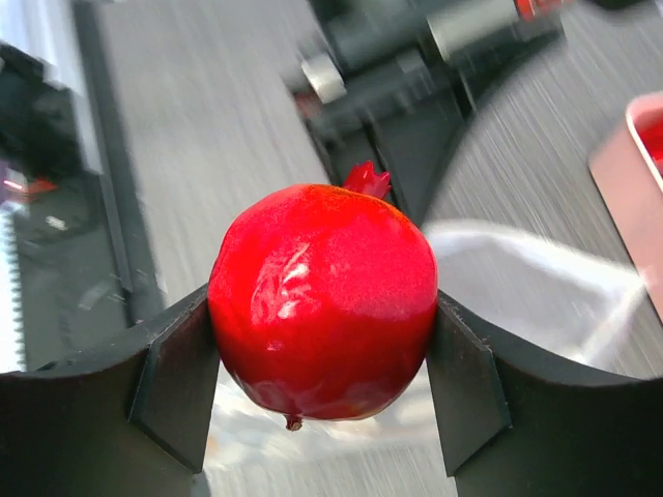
Determine the physical width of the glossy red fruit. Roughly is fine.

66 millimeters

Camera distance of the glossy red fruit? Roughly is fine.

99 millimeters

